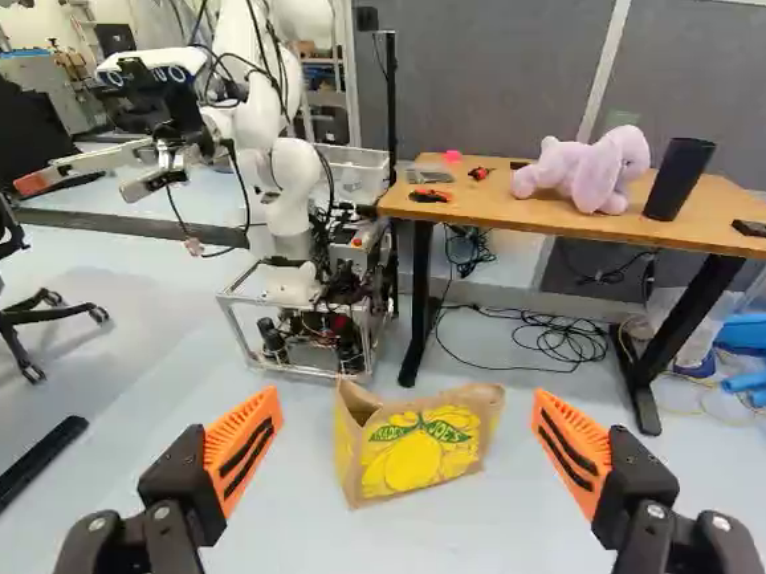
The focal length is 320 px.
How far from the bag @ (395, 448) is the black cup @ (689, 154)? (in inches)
About 38.7 in, straight-line.
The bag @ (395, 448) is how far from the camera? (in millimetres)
Roughly 888 mm.
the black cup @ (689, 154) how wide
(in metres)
About 0.079 m, judging by the image.
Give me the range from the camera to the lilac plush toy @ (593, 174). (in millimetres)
Approximately 729 mm.
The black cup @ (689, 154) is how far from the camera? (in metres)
0.663 m.
